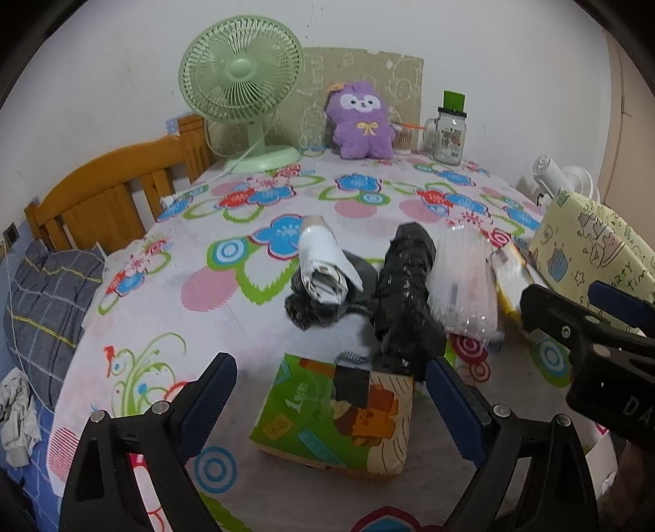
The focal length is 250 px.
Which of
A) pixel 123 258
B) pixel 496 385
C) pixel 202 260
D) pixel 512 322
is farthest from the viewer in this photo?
pixel 123 258

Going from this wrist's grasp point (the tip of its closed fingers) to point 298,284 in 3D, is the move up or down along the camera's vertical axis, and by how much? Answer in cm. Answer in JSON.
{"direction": "up", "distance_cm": 3.6}

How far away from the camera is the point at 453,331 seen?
13.1 cm

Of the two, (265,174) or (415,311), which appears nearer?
(415,311)

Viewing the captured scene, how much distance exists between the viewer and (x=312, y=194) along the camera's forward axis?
0.34 m

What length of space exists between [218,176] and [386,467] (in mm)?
512

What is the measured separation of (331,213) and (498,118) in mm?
716

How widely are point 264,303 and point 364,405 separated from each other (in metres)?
0.11

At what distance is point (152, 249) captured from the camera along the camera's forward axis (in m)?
0.25

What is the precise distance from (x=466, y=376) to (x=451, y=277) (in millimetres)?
66

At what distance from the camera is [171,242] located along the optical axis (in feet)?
0.85

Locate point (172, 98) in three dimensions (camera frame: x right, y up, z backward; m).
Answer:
(-0.403, 0.479, -0.410)

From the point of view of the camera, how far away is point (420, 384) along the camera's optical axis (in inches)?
5.49

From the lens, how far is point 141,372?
5.44 inches

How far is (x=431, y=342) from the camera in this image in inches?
4.69

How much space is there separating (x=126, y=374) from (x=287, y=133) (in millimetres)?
618

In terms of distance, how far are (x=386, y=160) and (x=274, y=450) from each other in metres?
0.54

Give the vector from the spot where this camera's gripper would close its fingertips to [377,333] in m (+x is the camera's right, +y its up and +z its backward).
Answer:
(0.026, 0.009, -0.004)

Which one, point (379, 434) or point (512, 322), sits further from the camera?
point (512, 322)

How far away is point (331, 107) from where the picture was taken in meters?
0.46

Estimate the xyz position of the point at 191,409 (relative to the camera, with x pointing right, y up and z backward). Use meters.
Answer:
(-0.047, -0.042, -0.068)

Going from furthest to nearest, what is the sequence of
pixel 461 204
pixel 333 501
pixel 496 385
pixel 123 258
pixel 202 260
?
pixel 123 258, pixel 461 204, pixel 202 260, pixel 496 385, pixel 333 501

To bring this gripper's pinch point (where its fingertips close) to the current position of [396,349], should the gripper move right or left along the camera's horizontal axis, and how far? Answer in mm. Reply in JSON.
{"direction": "right", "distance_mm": 33}

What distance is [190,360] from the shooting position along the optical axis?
0.492 ft

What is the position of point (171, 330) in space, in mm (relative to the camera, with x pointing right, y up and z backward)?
(-125, -35, -168)

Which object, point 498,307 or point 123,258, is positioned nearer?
point 498,307

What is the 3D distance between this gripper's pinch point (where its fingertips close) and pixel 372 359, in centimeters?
3.7
